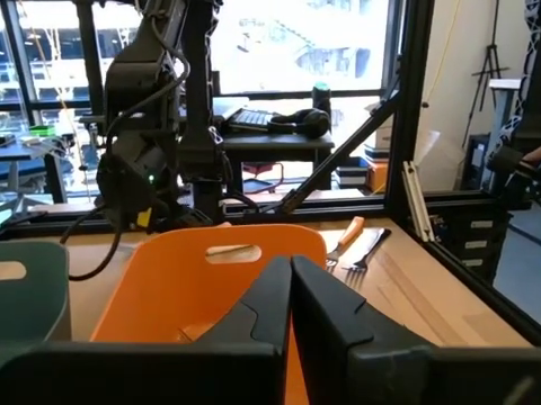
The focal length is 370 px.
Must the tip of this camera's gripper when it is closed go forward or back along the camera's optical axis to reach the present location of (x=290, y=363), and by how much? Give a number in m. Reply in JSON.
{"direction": "forward", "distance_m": 0.252}

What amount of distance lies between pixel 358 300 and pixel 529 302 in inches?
91.50

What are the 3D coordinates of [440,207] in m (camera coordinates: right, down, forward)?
(0.331, 0.010, 0.729)

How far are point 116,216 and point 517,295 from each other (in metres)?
2.209

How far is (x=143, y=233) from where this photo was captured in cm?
64.7

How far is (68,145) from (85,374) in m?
2.360

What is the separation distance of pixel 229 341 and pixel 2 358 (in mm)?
428

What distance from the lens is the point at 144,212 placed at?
42.3cm

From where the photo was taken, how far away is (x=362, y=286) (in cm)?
50.3

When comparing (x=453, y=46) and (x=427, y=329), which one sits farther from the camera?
(x=453, y=46)

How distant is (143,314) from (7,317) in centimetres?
15.8

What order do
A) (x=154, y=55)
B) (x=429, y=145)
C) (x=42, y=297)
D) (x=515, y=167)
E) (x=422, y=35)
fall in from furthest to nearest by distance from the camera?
(x=429, y=145) → (x=515, y=167) → (x=422, y=35) → (x=154, y=55) → (x=42, y=297)

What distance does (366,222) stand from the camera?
2.313 feet

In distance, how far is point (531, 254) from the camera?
240.4 centimetres

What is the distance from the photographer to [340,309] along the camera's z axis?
0.071m

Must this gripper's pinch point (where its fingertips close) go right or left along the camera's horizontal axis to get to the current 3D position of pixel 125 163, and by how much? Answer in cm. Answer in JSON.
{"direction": "left", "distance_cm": 15.9}

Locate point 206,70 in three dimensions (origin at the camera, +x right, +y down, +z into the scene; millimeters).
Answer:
(-101, -208, 570)

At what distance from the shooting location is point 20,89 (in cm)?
283.6

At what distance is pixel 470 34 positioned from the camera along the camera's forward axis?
10.279ft

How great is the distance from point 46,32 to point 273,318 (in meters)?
3.494

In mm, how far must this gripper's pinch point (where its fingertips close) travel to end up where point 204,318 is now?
326

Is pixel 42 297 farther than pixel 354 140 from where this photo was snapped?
No

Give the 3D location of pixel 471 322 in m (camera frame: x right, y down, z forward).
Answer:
(0.235, 0.141, 0.435)

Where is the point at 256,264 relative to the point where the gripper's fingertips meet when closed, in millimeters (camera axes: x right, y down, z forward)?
(-21, 48, 288)

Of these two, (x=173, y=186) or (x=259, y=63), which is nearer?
(x=173, y=186)

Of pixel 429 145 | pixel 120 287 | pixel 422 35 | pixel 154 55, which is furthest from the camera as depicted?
pixel 429 145

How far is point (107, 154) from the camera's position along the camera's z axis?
375 millimetres
